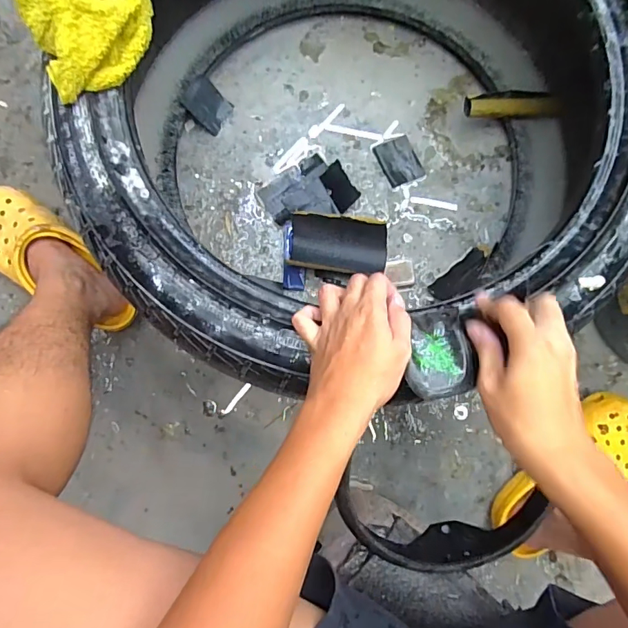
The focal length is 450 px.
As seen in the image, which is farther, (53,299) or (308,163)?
(308,163)

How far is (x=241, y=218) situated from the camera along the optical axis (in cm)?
69.4

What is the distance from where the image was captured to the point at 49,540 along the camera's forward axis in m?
0.276

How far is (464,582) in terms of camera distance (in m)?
0.435

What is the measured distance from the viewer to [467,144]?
724mm

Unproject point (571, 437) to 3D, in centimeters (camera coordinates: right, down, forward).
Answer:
(17.1, 8.3, 30.3)

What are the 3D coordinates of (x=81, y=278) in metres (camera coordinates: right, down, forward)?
(-0.292, -0.045, 0.571)

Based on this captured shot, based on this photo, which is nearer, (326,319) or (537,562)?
(326,319)

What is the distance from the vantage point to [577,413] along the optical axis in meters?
0.310

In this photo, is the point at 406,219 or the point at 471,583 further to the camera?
the point at 406,219

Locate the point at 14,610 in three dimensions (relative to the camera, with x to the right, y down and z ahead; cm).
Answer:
(-16.1, 16.0, 24.5)

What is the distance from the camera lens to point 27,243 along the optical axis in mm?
579

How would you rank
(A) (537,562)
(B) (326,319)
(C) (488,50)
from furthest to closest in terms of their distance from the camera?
(C) (488,50) → (A) (537,562) → (B) (326,319)

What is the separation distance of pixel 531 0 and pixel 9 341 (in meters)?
0.783

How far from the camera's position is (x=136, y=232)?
424 millimetres

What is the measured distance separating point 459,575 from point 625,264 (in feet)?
1.128

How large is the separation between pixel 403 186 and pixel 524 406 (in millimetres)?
473

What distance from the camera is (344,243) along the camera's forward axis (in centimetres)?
66.4

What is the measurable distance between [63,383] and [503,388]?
366mm

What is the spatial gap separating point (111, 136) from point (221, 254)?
255 mm

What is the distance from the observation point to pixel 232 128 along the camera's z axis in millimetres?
715

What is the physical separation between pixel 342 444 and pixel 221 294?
18.3cm

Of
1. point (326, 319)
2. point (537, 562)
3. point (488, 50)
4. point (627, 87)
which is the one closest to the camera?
point (326, 319)
